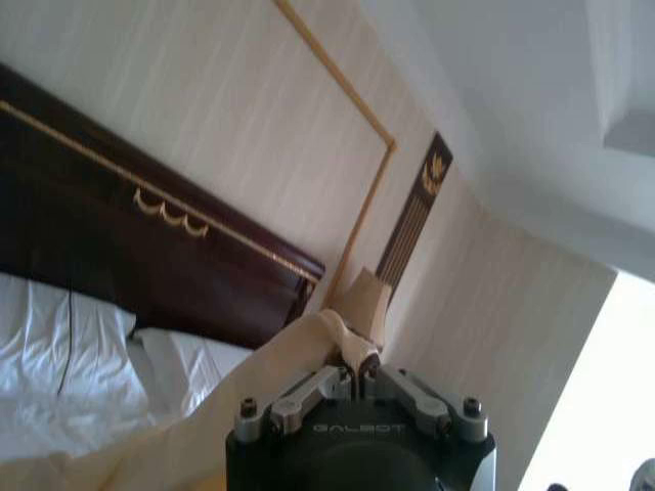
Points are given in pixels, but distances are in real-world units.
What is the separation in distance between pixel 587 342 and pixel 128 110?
131.88 inches

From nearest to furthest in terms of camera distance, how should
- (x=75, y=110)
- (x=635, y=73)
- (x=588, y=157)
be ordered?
1. (x=75, y=110)
2. (x=635, y=73)
3. (x=588, y=157)

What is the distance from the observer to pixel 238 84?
1.567m

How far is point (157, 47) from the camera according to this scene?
1.326 metres

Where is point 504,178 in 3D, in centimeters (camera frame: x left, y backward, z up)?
(-159.3, -310.3, 51.3)

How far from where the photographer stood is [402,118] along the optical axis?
7.601ft

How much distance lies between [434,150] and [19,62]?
239.3 centimetres

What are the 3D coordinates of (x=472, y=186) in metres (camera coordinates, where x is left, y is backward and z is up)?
(-1.315, -3.151, 0.462)

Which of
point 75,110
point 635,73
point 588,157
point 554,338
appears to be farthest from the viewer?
point 554,338

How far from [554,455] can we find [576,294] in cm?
105.6

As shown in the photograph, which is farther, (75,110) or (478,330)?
(478,330)

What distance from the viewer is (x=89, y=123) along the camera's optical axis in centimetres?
123.0

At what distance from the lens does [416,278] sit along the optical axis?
3004 millimetres

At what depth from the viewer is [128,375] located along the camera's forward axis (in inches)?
47.65

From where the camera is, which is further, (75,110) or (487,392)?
(487,392)

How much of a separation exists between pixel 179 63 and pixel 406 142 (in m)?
1.561

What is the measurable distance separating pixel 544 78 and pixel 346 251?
1.377 metres

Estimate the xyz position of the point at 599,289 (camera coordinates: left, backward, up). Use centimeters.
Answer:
(-218.3, -272.4, -23.7)

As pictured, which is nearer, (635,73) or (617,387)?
(635,73)

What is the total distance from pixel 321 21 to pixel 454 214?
1.916m

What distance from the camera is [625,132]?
1.890 meters

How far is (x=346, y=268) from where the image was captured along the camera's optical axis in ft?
7.843

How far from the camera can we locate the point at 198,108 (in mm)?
1489
